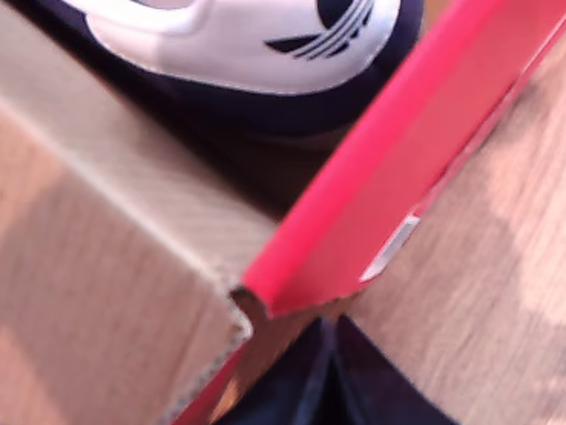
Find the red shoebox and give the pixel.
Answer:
(482, 71)

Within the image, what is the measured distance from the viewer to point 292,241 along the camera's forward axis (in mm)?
96

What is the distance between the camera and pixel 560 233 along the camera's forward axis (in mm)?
191

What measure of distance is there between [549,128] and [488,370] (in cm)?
7.1

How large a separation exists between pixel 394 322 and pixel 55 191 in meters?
0.118

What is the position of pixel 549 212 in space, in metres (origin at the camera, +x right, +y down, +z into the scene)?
(0.075, 0.000, 0.193)

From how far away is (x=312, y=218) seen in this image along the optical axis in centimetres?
9.5

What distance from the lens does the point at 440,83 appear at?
94 mm

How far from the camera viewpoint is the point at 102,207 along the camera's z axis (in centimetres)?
11.0

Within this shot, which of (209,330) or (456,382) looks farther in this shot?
(456,382)

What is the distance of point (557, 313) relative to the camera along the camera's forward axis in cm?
19.0

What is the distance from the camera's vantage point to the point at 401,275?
203 millimetres

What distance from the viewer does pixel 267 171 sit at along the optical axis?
0.700 feet

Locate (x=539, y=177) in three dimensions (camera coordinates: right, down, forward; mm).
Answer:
(73, -10, 194)

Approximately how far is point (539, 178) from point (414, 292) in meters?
0.048

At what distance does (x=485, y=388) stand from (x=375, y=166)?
0.122 meters

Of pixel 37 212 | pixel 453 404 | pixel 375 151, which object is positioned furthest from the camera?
pixel 453 404

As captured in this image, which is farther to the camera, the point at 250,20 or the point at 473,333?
the point at 473,333
